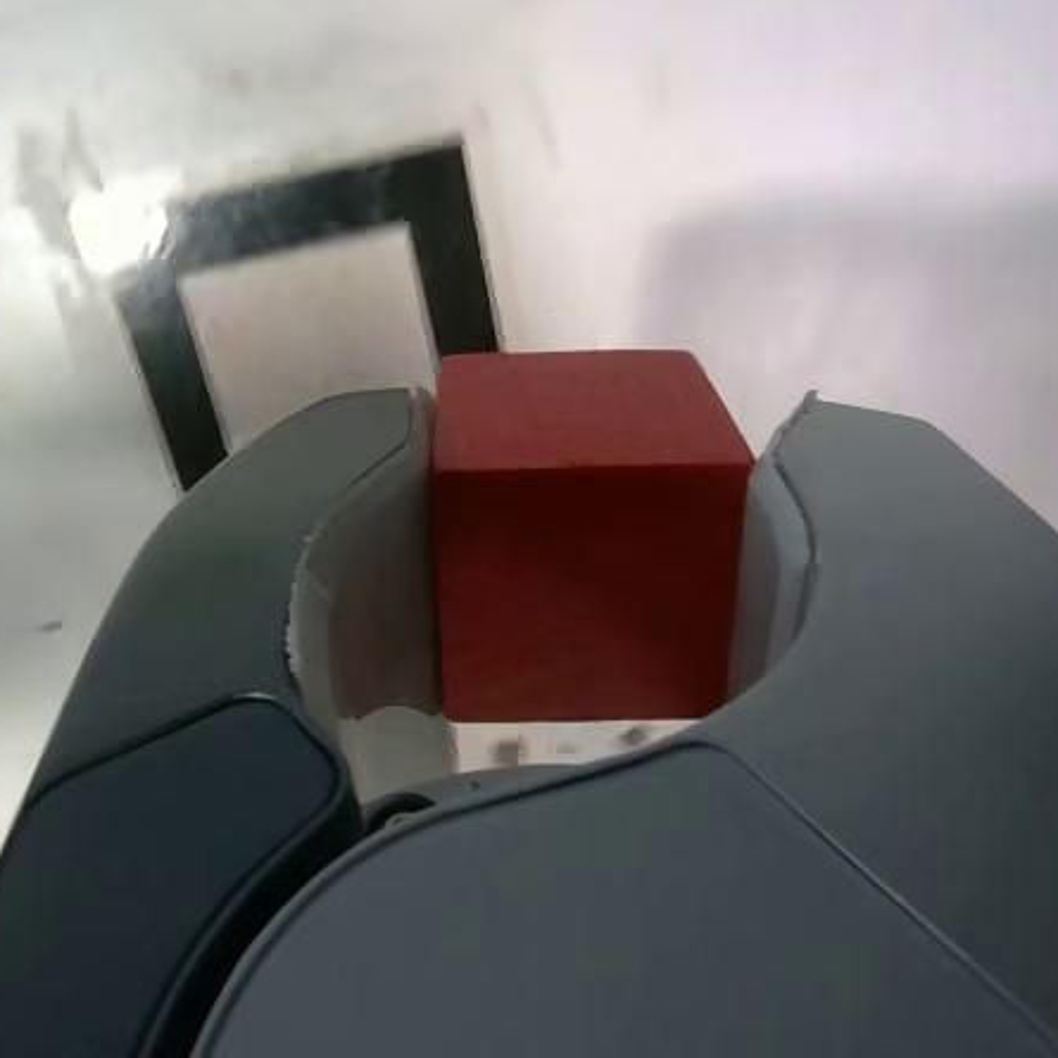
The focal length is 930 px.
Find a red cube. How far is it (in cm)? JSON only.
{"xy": [588, 469], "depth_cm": 10.6}
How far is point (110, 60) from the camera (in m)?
0.223
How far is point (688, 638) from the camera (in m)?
0.114
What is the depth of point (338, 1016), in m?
0.052
